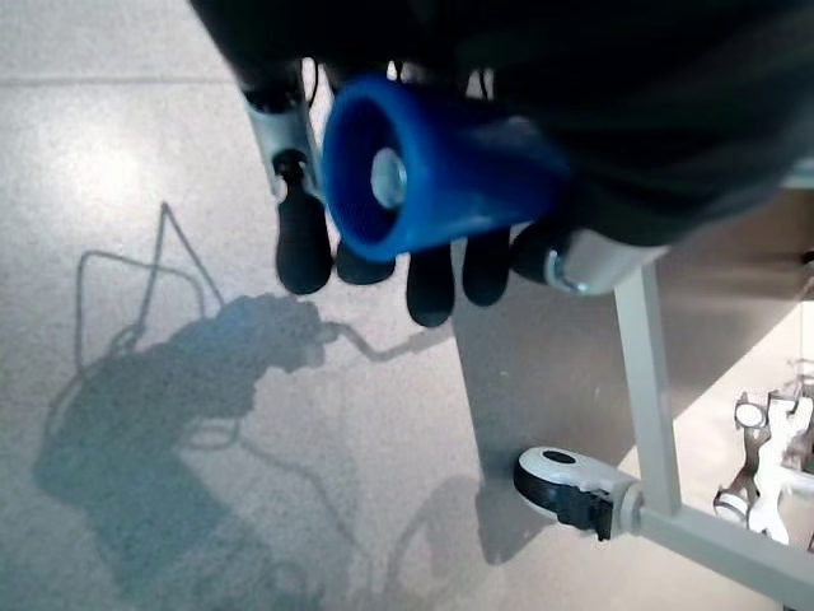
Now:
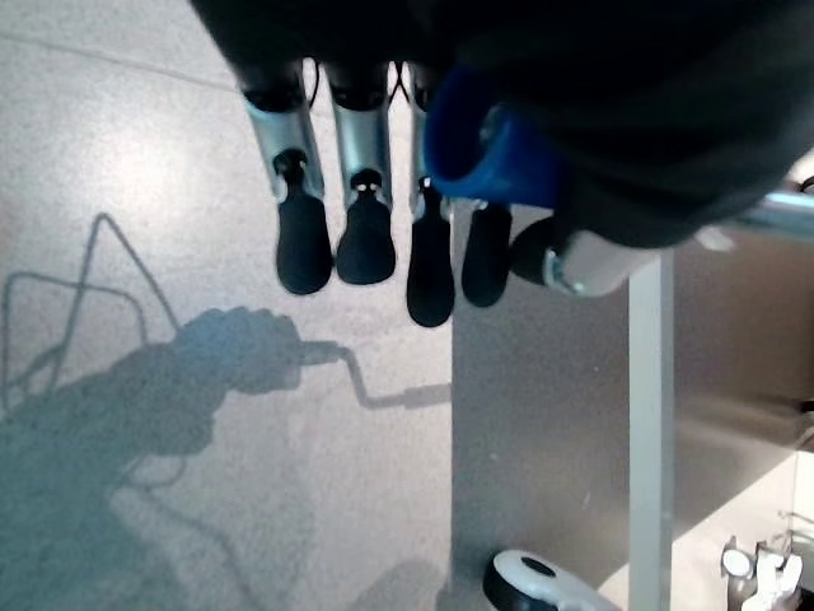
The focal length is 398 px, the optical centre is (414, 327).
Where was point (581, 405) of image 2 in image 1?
[579, 307]
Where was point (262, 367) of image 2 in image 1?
[270, 343]
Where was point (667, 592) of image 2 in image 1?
[673, 458]
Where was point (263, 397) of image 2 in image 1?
[280, 370]
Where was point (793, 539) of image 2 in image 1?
[804, 382]
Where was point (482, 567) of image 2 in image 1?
[510, 467]
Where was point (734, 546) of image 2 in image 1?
[746, 401]
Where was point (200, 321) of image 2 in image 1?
[201, 315]
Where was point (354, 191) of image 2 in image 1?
moved
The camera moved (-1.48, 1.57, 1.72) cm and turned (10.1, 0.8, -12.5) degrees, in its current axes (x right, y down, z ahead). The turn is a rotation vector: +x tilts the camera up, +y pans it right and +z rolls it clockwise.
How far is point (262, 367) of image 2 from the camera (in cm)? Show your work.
Same point in image 1: (270, 343)
Lens distortion: small
Corrected for the turn = (270, 343) rotated by (-10.1, -0.8, 12.5) degrees = (254, 381)
Disparity in y = 381 − 367 = 14 px
Pixels from centre = 381 − 327 = 54 px
Depth = (focal length × move down − pixels from centre × move ahead) ÷ disparity = (398 × 1.57 − 54 × 1.72) ÷ 14 = (624.86 − 92.88) ÷ 14 = 531.98 ÷ 14 = 38.0 cm
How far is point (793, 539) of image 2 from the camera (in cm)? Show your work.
Same point in image 1: (804, 382)
Lens distortion: small
Corrected for the turn = (804, 382) rotated by (-10.1, -0.8, 12.5) degrees = (787, 543)
Disparity in x = 787 − 793 = -6 px, too small to triangulate
Depth by eye ≈ 132.9 cm
